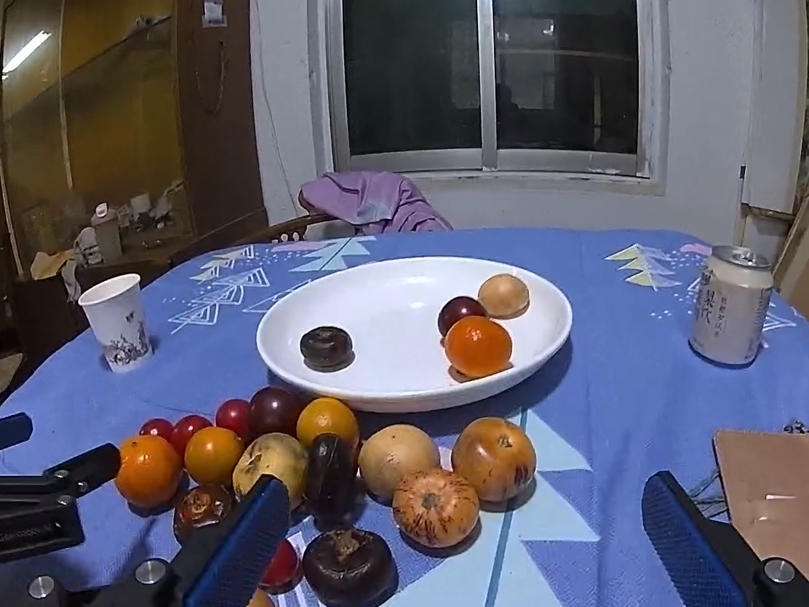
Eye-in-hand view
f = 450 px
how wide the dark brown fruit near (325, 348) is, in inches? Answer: Something like 1.6 in.
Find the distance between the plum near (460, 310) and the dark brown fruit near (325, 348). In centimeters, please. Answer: approx 10.6 cm
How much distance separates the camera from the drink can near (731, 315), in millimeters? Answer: 311 mm, roughly.
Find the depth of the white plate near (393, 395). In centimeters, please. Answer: 25.4 cm, roughly.
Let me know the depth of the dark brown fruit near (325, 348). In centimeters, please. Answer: The dark brown fruit near (325, 348) sits about 32.1 cm away.
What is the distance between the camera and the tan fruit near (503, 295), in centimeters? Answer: 39.2 cm from the camera.
